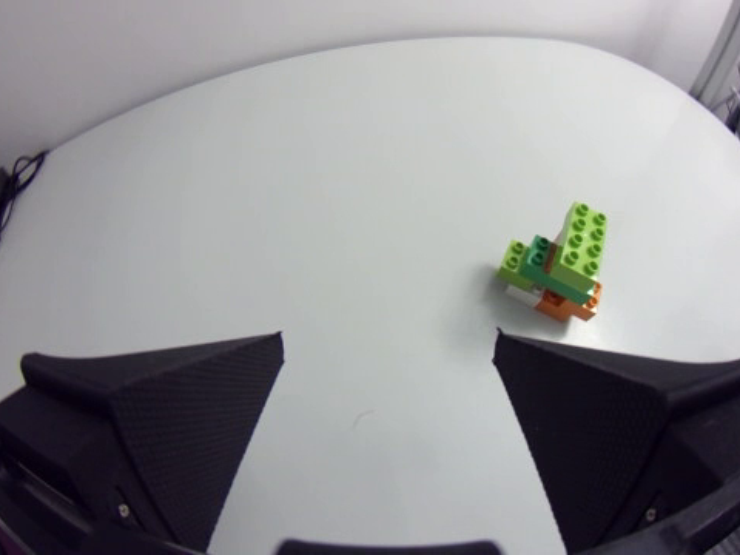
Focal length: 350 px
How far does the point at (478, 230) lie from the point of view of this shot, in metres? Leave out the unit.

0.330

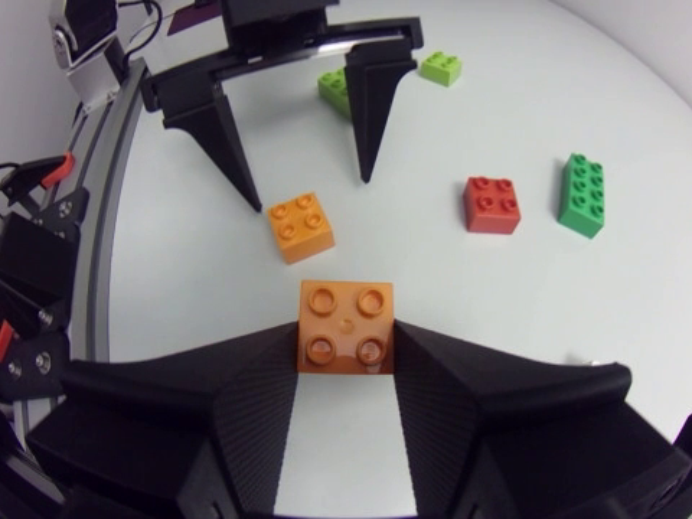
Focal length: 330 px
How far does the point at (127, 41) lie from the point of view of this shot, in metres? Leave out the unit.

1.820

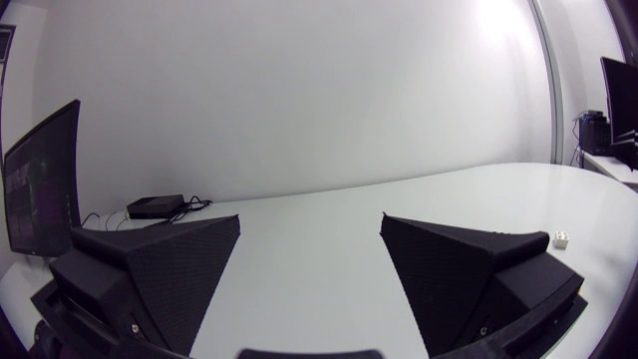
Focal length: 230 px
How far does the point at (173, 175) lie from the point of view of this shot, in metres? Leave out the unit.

0.797

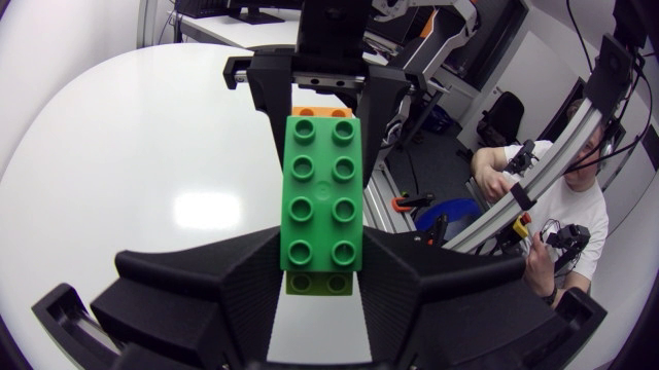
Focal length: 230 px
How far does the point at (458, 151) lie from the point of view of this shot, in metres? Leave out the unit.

2.512

